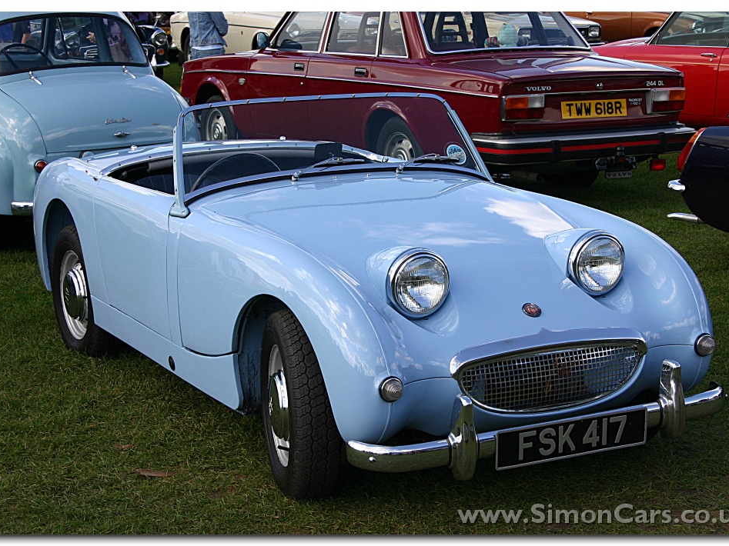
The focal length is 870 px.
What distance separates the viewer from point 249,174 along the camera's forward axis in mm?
3898

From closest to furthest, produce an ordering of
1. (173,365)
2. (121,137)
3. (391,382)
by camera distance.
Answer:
(391,382)
(173,365)
(121,137)

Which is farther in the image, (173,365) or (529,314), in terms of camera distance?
(173,365)

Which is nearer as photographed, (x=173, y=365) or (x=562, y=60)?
(x=173, y=365)

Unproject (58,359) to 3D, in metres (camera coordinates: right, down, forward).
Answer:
(-1.59, 0.45, 4.53)

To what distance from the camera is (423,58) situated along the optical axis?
24.5 feet

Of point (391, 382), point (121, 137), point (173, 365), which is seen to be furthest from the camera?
point (121, 137)

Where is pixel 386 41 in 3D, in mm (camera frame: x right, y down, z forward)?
(192, -2065, 7771)

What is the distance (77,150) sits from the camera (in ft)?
21.2

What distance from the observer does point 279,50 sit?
28.5ft

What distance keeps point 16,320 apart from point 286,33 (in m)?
4.70

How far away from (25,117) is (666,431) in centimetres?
514

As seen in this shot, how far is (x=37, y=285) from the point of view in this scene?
5783mm

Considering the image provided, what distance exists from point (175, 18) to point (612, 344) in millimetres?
18965

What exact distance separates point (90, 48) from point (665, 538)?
20.8 ft

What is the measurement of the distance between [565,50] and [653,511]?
573cm

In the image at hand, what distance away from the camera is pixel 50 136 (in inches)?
249

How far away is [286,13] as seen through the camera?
29.0ft

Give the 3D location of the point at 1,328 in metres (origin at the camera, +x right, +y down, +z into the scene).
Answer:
(-2.07, 0.32, 4.97)

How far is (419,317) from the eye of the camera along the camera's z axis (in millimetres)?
2847

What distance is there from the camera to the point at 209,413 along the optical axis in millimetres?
3848

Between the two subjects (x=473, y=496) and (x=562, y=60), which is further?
(x=562, y=60)

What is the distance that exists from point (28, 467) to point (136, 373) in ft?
3.23
